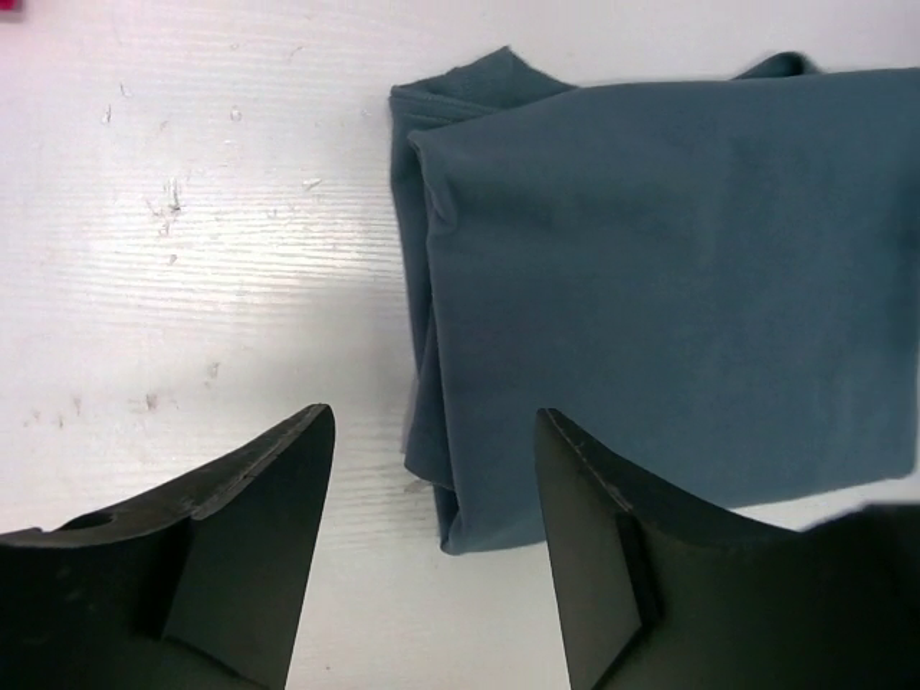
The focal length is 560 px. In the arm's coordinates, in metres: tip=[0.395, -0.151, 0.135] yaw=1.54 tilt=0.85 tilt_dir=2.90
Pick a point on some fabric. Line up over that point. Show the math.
Fabric: pixel (676, 265)
Spot straight below the gripper: (384, 374)
Error right in the picture ≈ 0.129 m
Error up in the picture ≈ 0.051 m
Picture right, in the arm's axes = (cos(yaw), sin(yaw)) = (cos(1.54), sin(1.54)) = (0.031, 1.000)
Picture up, in the arm's axes = (-sin(yaw), cos(yaw)) = (-1.000, 0.031)
Move = error right · picture right + error up · picture up = 0.129 · (0.031, 1.000) + 0.051 · (-1.000, 0.031) = (-0.047, 0.131) m
New position = tip + move = (0.395, -0.151) + (-0.047, 0.131) = (0.348, -0.020) m
Distance to move = √((-0.047)² + 0.131²) = 0.139 m
Lined up before the move (within 0.02 m)? 0.139 ≥ 0.02, so no
